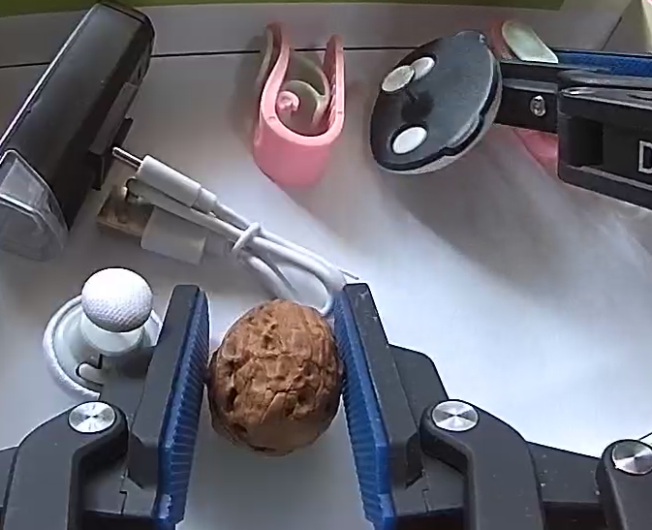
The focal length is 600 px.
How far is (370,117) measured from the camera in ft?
0.565

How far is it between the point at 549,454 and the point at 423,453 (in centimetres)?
1.9

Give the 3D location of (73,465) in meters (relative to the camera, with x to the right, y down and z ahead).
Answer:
(-0.033, 0.028, 0.072)

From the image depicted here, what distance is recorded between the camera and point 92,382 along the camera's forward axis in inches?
4.21

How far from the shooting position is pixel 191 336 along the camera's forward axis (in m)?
0.106

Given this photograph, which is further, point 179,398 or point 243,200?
point 243,200

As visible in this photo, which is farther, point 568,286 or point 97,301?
point 568,286

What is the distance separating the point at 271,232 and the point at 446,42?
68 millimetres

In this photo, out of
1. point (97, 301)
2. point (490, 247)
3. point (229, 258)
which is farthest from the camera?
point (490, 247)

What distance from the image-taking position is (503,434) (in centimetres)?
8.2

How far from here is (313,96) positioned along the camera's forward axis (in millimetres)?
154

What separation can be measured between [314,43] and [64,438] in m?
0.140

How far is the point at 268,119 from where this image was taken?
0.141 metres

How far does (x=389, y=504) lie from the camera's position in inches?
2.98

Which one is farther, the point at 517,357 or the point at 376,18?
the point at 376,18

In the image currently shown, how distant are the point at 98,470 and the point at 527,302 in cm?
11.6

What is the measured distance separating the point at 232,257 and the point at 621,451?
0.309 ft

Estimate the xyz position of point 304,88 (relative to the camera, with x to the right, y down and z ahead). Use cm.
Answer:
(-0.5, -4.7, 15.5)

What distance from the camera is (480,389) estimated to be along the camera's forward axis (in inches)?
5.51

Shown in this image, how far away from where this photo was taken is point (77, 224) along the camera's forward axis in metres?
0.135

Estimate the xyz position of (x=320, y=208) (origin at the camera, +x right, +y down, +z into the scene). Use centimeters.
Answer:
(-0.1, -1.4, 15.4)

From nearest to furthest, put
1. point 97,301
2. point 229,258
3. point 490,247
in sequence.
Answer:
point 97,301 → point 229,258 → point 490,247
